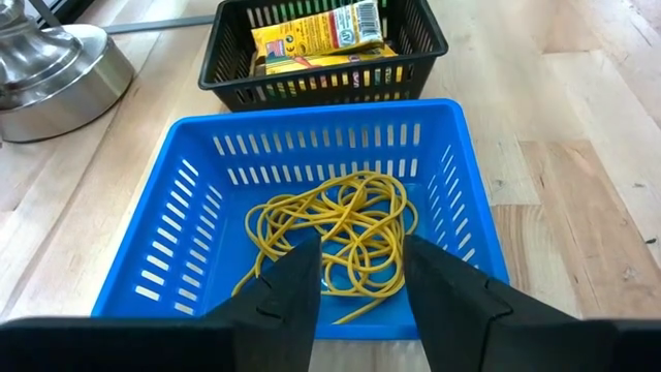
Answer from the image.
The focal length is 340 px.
Q1. In the wrist-mounted camera's frame, is an up or a down shift needed to point at the yellow packet at (336, 31)? Answer in JSON.
A1. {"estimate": "up"}

Q2. How far from the tips of my gripper is the blue tray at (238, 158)? Answer in centimeters. Answer in JSON.
A2. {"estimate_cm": 11.7}

Q3. Give the along-axis distance from the fingertip plane to the yellow packet at (336, 31). Answer in centimeters. Answer in JSON.
A3. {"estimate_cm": 15.9}

Q4. How much lateral travel brings the tool tip in line with the yellow packet at (336, 31)? Answer in centimeters. Answer in JSON. Positive means right.
A4. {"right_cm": -0.9}

